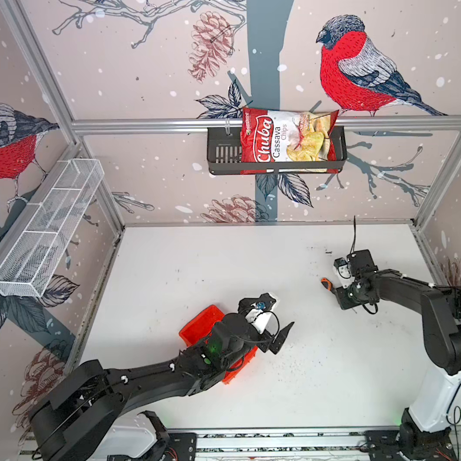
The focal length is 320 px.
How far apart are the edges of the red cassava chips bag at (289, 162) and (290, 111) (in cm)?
13.5
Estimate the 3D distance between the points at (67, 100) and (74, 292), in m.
0.568
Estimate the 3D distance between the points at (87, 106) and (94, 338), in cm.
68.6
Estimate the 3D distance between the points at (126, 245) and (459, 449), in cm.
116.7
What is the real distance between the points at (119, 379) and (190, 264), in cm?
65.5
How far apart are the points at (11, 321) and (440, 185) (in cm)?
134.6
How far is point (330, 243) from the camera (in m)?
1.182
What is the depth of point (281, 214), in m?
1.241
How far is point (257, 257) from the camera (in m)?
1.142
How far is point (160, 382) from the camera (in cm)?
52.3
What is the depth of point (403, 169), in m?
1.099
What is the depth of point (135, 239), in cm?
122.6
